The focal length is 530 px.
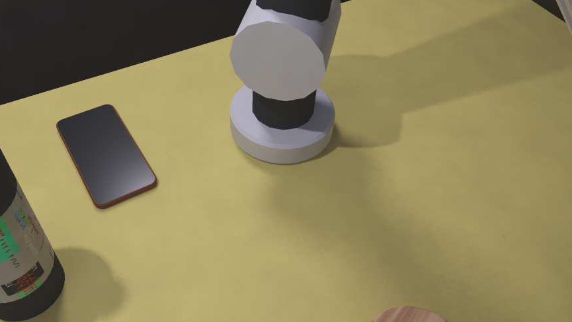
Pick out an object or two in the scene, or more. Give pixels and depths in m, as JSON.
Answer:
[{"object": "phone", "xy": [106, 156], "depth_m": 0.637}]

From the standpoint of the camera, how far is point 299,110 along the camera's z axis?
2.052 ft

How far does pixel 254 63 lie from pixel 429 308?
1.017 feet

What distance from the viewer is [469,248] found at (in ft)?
1.94

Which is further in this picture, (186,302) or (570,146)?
(570,146)

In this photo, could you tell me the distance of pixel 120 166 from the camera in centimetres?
62.8

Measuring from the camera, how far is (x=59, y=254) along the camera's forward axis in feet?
1.83

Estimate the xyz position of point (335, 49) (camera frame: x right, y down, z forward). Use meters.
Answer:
(0.076, -0.170, 0.810)

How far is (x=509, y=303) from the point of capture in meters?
0.55

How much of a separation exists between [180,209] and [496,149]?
411mm

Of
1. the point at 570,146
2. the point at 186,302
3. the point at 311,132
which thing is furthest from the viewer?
the point at 570,146

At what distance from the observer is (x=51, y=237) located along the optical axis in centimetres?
56.9

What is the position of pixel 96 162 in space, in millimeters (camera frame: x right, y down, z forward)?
(-226, 2, 630)

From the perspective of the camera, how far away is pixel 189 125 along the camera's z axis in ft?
2.26

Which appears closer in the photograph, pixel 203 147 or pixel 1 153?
pixel 1 153

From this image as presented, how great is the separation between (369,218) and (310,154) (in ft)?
0.35

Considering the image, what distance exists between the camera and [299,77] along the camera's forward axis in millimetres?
556

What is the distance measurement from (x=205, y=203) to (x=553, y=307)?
0.39 metres
